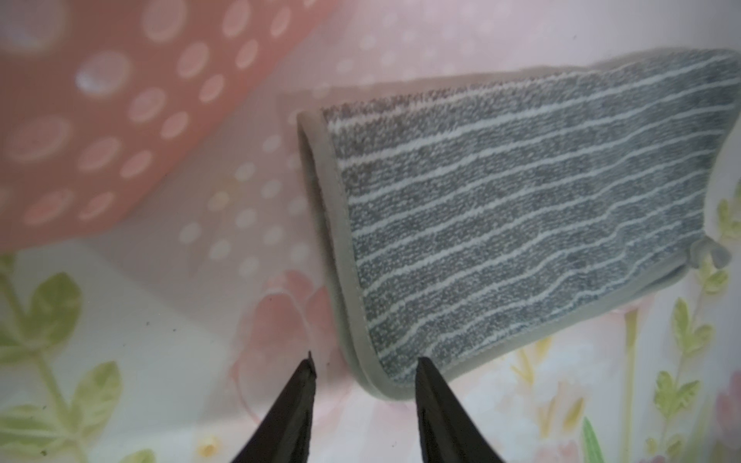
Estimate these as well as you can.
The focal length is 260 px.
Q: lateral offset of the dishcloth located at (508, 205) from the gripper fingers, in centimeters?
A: right 7.2
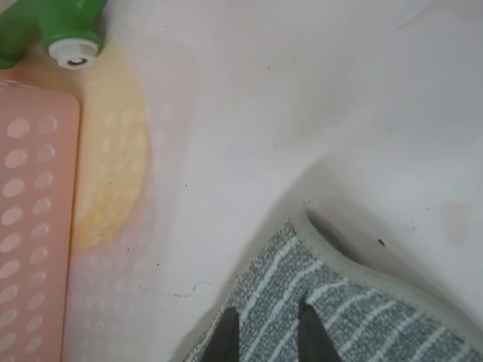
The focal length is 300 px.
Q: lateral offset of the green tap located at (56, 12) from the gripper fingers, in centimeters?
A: left 10.9
